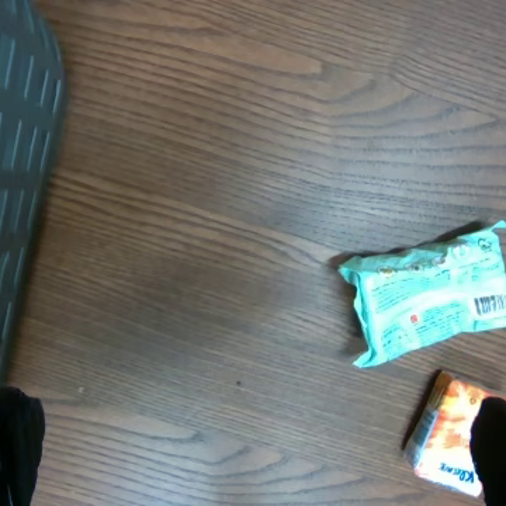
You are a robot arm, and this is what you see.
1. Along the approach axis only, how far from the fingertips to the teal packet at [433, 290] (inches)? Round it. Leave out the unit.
8
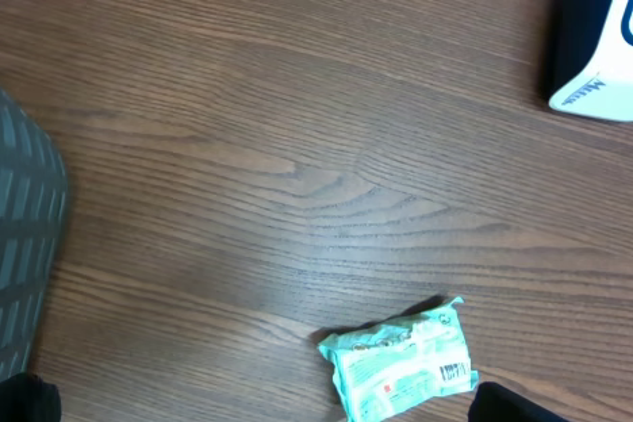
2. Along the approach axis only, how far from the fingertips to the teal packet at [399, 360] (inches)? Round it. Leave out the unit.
7
